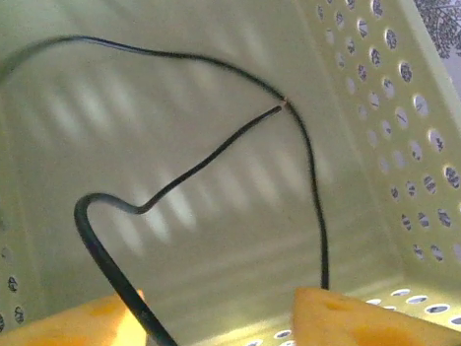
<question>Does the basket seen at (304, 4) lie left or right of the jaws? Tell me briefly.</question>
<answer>Right for the basket.</answer>
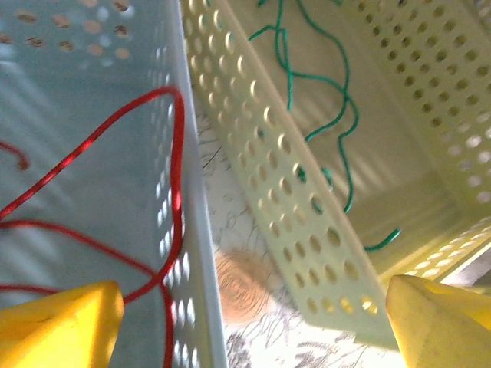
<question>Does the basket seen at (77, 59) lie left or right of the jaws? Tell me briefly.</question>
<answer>Left for the basket seen at (77, 59).</answer>
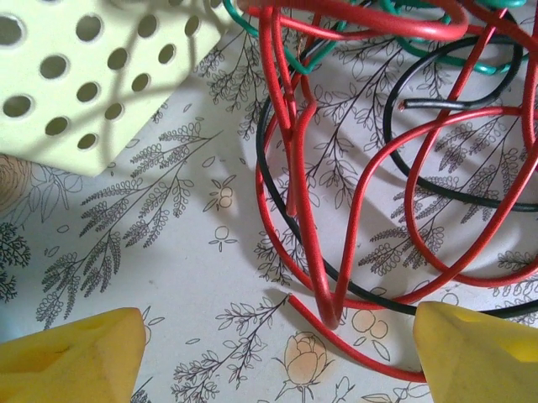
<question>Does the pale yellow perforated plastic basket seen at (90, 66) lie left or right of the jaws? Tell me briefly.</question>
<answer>Left for the pale yellow perforated plastic basket.</answer>
